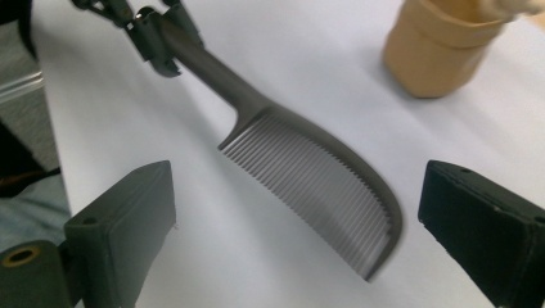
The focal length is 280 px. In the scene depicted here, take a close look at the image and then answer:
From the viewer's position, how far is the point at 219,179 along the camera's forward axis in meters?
0.23

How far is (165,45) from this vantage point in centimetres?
18.3

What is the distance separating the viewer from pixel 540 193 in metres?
0.22

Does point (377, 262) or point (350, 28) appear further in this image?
point (350, 28)

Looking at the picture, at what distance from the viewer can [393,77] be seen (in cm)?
27.5

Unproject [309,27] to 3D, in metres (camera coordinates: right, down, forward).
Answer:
(0.041, -0.140, 0.310)

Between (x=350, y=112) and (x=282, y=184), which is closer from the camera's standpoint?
(x=282, y=184)

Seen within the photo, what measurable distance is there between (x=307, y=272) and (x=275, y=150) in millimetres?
97

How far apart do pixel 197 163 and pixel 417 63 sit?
206mm

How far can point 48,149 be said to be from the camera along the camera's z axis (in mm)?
1021

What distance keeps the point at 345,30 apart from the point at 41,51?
32.8 cm

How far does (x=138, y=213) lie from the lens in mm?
70

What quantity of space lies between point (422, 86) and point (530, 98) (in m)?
0.11

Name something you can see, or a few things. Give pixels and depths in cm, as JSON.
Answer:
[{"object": "cup", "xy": [442, 51], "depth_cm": 21.8}]

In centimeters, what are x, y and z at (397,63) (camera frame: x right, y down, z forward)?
(11.6, -8.3, 25.6)

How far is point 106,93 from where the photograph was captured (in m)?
0.27

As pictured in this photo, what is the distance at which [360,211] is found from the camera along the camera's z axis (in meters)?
0.15

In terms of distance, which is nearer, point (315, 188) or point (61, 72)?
point (315, 188)
